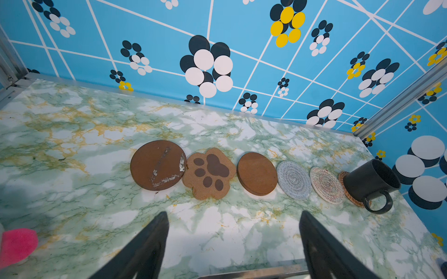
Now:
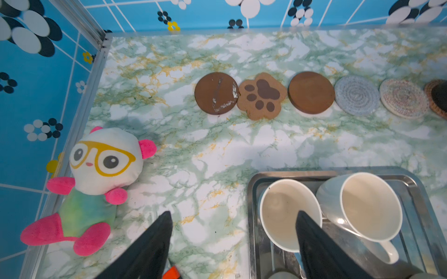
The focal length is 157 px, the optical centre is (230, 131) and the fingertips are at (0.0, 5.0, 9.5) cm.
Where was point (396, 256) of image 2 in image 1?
out of view
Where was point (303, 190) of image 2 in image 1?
out of view
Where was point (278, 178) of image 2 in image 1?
out of view
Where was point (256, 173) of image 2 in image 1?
[197, 278]
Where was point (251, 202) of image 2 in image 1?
out of view
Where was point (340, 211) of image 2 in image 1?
out of view
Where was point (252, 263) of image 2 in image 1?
out of view
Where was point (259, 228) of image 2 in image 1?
out of view
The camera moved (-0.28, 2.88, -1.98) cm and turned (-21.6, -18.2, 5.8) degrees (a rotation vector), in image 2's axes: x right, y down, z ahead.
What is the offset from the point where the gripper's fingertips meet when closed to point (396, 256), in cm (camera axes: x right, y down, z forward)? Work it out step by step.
In image 1: out of view, so can't triangulate
Depth ≈ 20.8 cm
Right of the camera ≈ 21.9 cm
Down from the camera ≈ 15.7 cm
Offset = (right, down, depth) - fingertips = (21.9, 15.7, 20.8) - (0.0, 5.0, 9.5) = (21.9, 10.7, 11.3) cm
Is that point where the fingertips would close? no
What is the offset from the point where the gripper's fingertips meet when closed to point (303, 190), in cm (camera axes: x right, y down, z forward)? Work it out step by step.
In image 1: out of view, so can't triangulate
Depth ≈ 23.3 cm
Right of the camera ≈ 10.7 cm
Down from the camera ≈ 8.4 cm
Offset = (right, down, depth) - fingertips = (10.7, 8.4, 23.3) - (0.0, 5.0, 9.5) = (10.7, 3.4, 13.8) cm
Is that point where the fingertips would close? no
